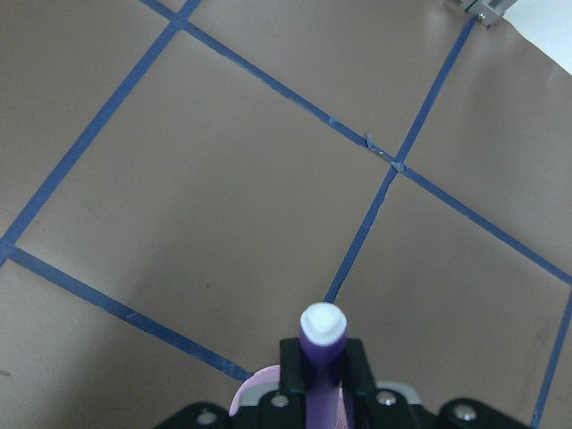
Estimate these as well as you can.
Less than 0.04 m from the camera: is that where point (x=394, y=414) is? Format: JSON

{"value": false}

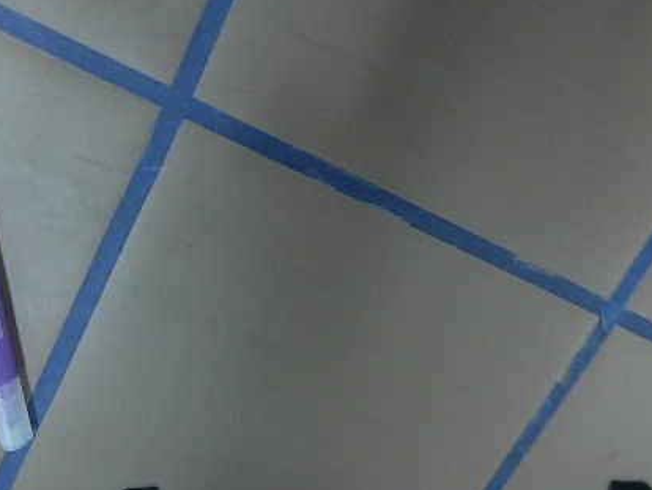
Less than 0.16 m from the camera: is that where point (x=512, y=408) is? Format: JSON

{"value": false}

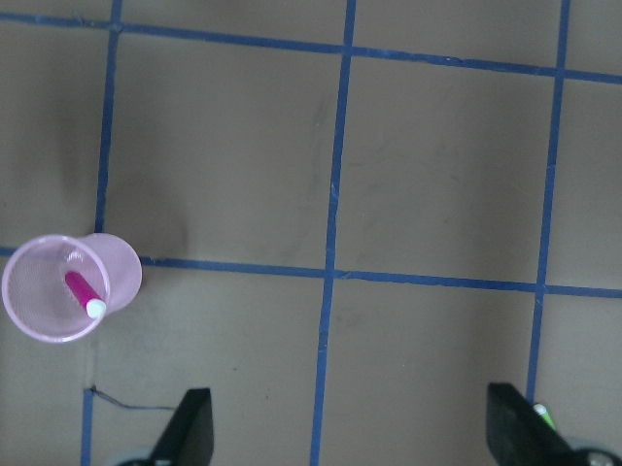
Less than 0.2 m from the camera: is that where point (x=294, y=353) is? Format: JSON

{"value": false}

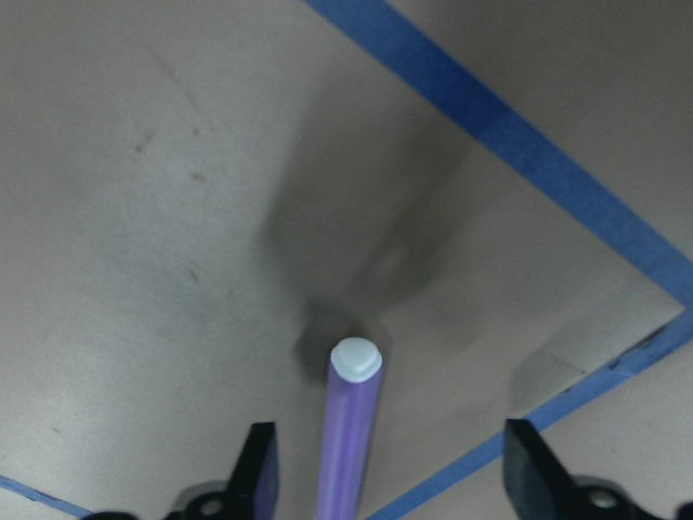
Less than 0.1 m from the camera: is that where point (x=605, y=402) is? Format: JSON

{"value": false}

